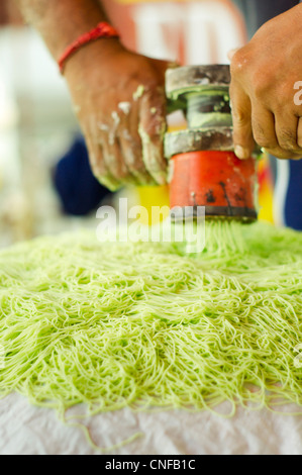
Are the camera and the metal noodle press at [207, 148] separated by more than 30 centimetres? yes
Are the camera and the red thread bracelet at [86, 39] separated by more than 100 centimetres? no
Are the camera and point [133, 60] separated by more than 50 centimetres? yes
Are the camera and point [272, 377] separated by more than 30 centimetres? yes
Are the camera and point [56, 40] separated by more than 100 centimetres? no
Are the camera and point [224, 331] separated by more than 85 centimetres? no
